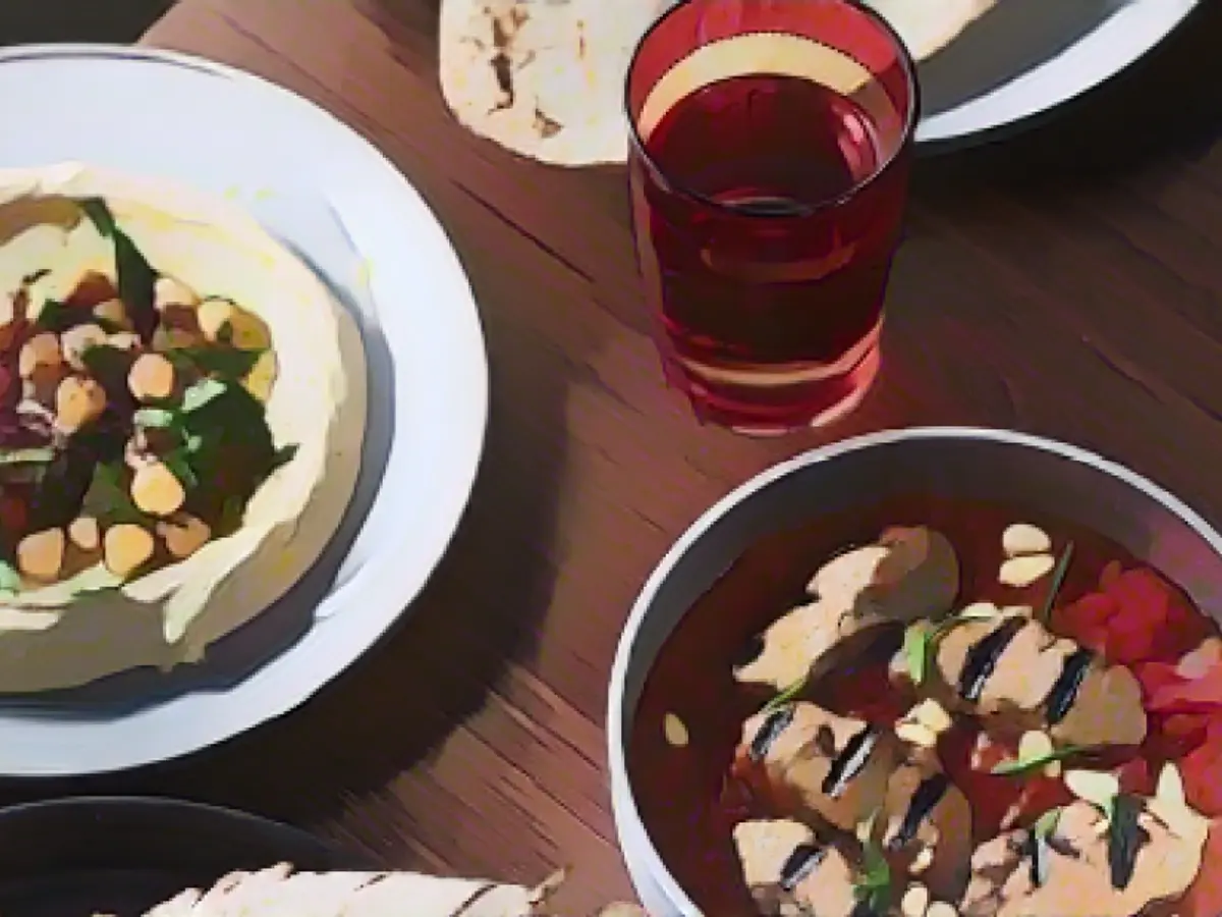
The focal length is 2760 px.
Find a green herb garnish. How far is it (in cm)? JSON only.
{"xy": [127, 268], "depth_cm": 71.4}
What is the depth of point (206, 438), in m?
0.687
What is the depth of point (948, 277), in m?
0.735
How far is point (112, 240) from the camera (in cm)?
71.8
